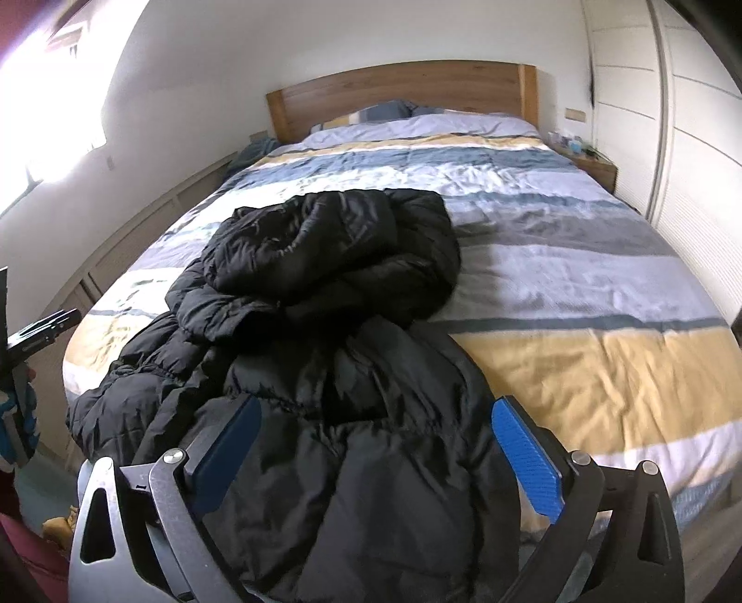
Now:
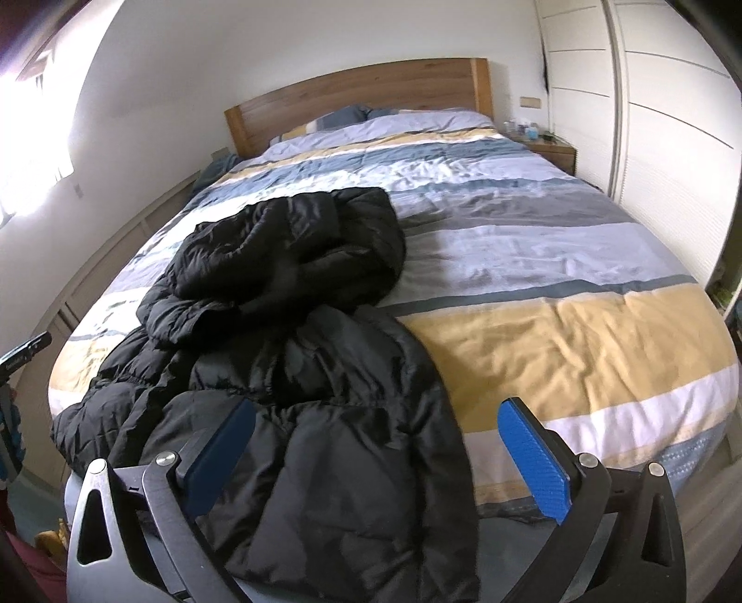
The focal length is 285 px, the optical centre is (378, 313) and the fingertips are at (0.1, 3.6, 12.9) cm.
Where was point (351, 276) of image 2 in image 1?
[409, 288]
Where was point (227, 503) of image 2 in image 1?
[273, 530]
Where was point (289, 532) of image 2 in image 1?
[345, 566]
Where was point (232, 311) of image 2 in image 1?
[279, 313]
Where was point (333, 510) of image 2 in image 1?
[393, 547]
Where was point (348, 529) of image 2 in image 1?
[407, 566]
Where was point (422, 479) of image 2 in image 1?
[479, 517]
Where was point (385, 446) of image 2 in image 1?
[446, 484]
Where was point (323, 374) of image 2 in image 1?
[377, 393]
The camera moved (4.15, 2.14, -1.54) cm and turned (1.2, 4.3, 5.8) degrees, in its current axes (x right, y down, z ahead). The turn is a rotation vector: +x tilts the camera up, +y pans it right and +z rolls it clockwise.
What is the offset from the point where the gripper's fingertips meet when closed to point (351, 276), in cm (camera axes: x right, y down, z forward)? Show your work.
Same point in image 1: (409, 288)
Lens distortion: small
Corrected for the turn = (409, 288) rotated by (-1.2, -4.3, -5.8) degrees = (385, 292)
Disparity in x = 385 - 351 = 34 px
Pixels from centre = 385 - 378 = 7 px
Depth = (focal length * move right - pixels from centre * move ahead) / disparity = (285 * 4.15 - 7 * (-1.54)) / 34 = (1182.75 - (-10.78)) / 34 = 1193.53 / 34 = 35.1 cm
Right of the camera = (x - centre x) * depth / focal length = (351 - 378) * 35.1 / 285 = -3.3 cm
Down from the camera = (y - centre y) * depth / focal length = (276 - 313) * 35.1 / 285 = -4.6 cm
Offset = (right, down, depth) - fingertips = (-3.3, -4.6, 35.1) - (0.1, 3.6, 12.9) = (-3.4, -8.2, 22.2) cm
Is that point where the fingertips would close? no
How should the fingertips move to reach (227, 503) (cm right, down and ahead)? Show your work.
Same point in image 1: (273, 530)
Lens distortion: too large to triangulate
Depth by eye ~ 15.4 cm
Right of the camera ~ -11.2 cm
Down from the camera ~ 14.1 cm
Offset = (right, down, depth) - fingertips = (-11.2, 14.1, 15.4) - (0.1, 3.6, 12.9) = (-11.3, 10.5, 2.5) cm
Is that point where the fingertips would close? no
